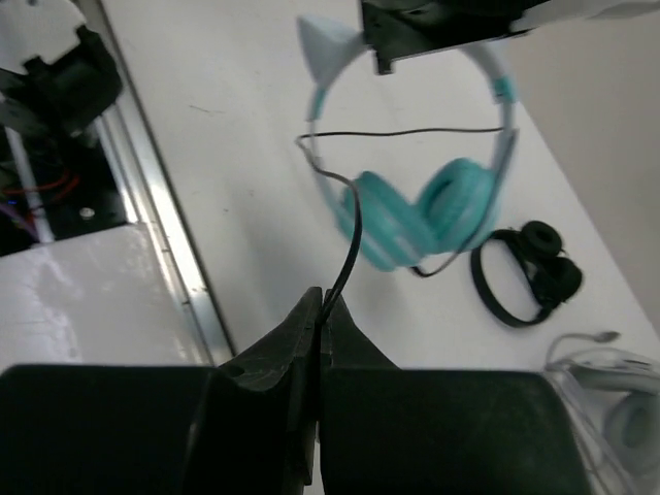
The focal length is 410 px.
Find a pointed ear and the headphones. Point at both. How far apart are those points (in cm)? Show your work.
Pointed ear: at (331, 43), depth ≈ 28.5 cm
Headphones: at (553, 275), depth ≈ 60.1 cm
Gap in the image plane ≈ 37.6 cm
Depth gap = 60.1 − 28.5 = 31.6 cm
Total distance = √(gap in the image plane² + depth gap²) = √(37.6² + 31.6²) = 49.1 cm
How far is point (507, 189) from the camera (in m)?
0.69
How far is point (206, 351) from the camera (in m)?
0.41
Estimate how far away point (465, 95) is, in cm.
73.9
